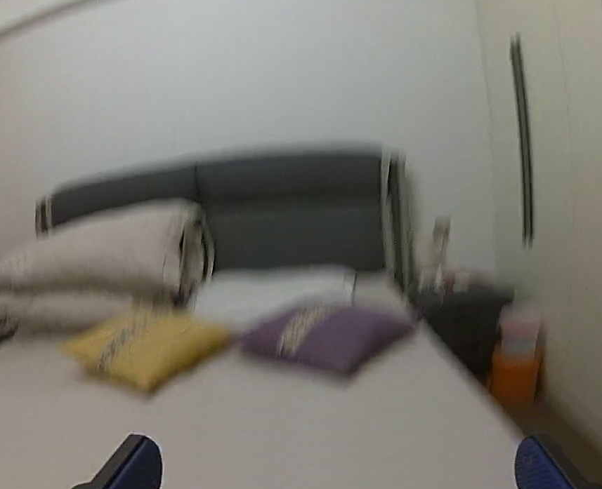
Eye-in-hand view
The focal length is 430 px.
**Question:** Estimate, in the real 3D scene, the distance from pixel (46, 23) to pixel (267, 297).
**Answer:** 2.26 m

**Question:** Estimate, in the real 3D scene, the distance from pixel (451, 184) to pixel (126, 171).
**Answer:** 1.81 m

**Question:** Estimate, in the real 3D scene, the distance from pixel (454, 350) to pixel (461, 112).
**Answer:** 1.37 m

